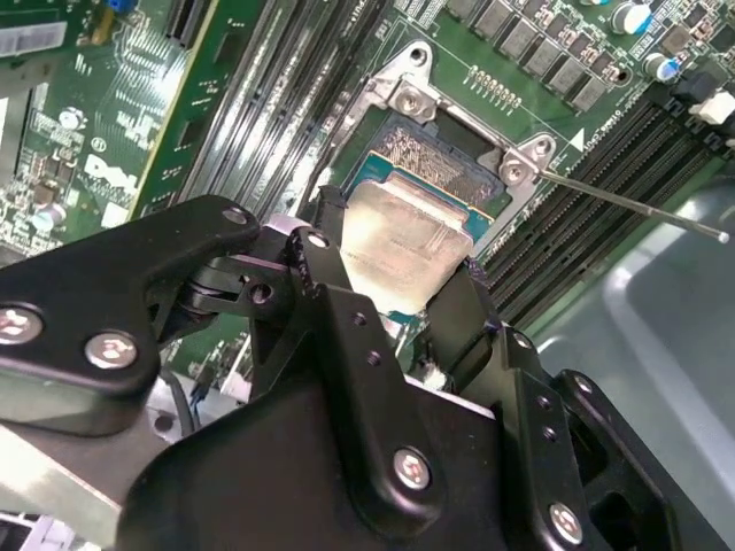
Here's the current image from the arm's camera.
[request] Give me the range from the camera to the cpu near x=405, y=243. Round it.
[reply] The cpu near x=405, y=243 has a depth from the camera of 6in.
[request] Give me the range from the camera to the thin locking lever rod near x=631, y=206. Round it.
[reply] The thin locking lever rod near x=631, y=206 has a depth from the camera of 5in.
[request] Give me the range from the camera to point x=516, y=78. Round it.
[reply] Point x=516, y=78 has a depth from the camera of 6in.
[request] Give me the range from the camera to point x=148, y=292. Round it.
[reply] Point x=148, y=292 has a depth from the camera of 3in.
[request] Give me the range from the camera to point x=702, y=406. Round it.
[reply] Point x=702, y=406 has a depth from the camera of 6in.
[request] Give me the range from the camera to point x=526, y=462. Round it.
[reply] Point x=526, y=462 has a depth from the camera of 3in.
